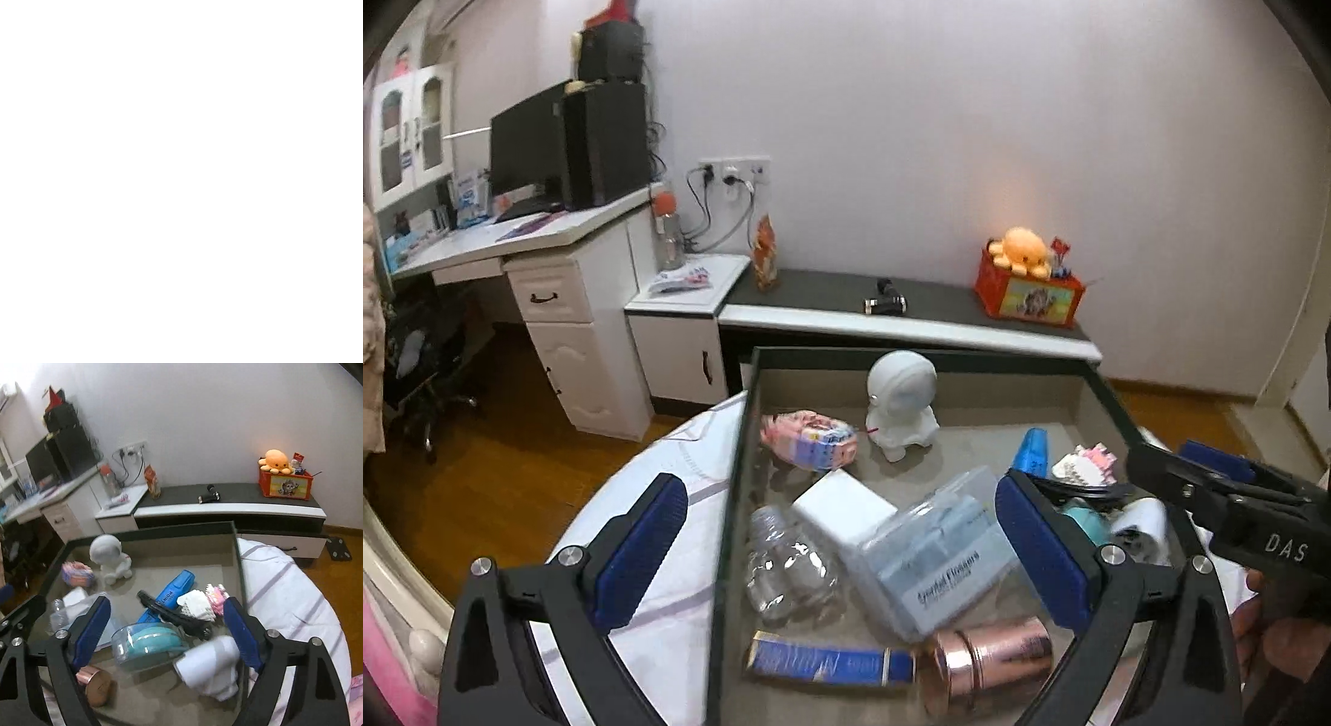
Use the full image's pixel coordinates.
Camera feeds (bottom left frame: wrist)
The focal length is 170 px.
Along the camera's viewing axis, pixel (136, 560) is 26.1 cm out.
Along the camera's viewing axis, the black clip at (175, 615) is 15.8 cm out.
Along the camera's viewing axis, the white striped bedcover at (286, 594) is 17.9 cm out.
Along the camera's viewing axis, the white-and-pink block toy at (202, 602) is 16.7 cm out.
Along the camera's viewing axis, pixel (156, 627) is 13.8 cm out.
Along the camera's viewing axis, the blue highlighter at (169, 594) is 19.5 cm out.
